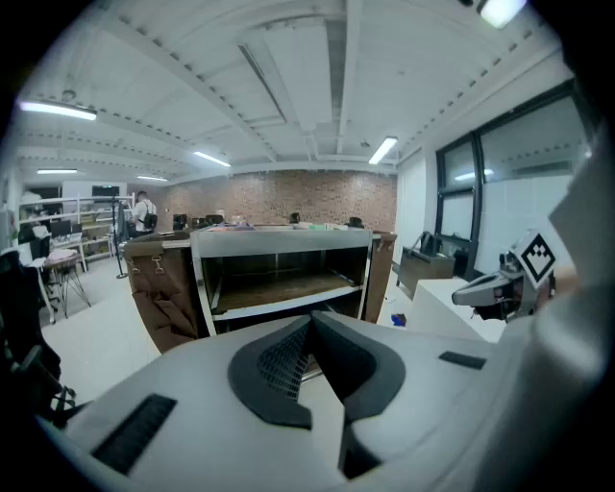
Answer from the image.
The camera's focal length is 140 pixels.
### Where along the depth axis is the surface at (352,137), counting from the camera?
2.69 m.

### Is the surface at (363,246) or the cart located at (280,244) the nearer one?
The cart located at (280,244).

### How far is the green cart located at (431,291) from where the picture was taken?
I can't see the green cart here.

